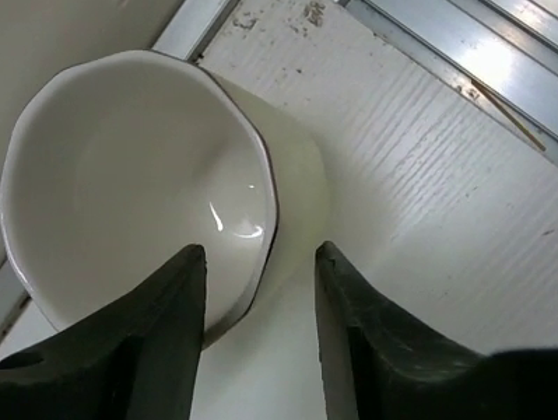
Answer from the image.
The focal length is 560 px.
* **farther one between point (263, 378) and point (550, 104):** point (263, 378)
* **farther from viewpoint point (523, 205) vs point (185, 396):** point (523, 205)
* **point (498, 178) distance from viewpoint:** 22.3 cm
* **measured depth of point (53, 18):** 23.3 cm
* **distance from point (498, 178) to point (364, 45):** 8.0 cm
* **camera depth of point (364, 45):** 24.0 cm
